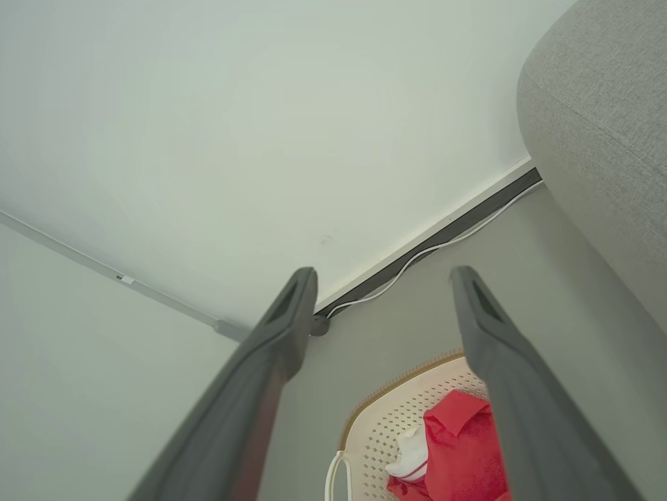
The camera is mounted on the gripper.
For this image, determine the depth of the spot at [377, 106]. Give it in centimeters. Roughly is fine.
~55 cm.
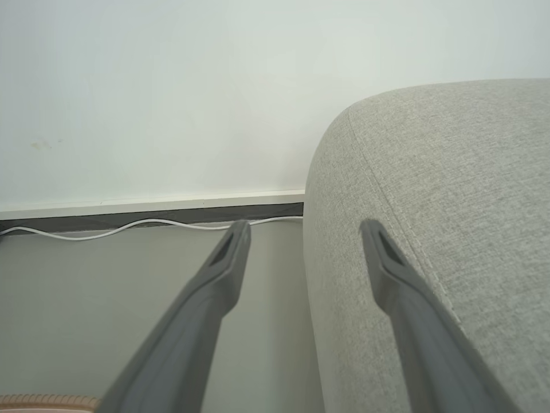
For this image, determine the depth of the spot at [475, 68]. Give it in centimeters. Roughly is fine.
~38 cm.
